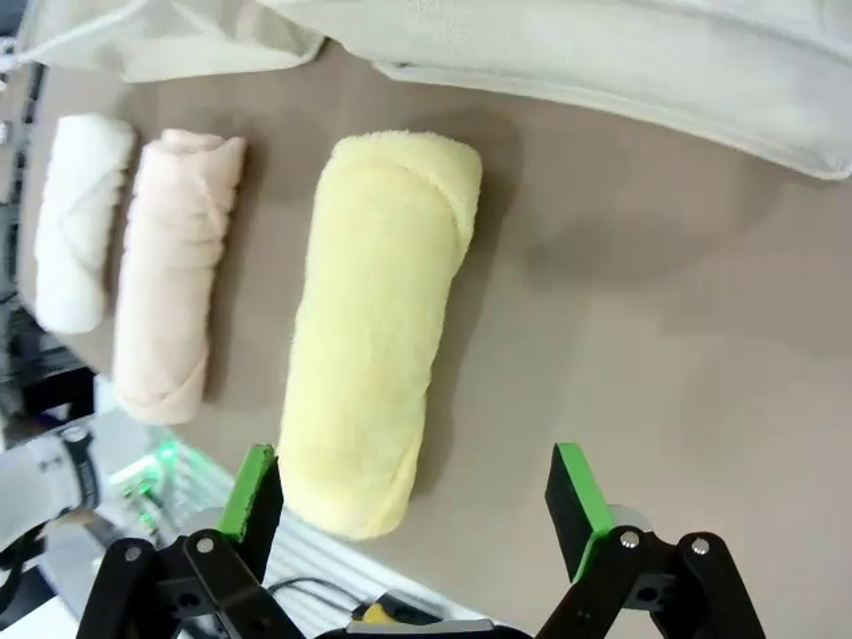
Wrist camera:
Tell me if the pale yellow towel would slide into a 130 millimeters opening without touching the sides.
yes
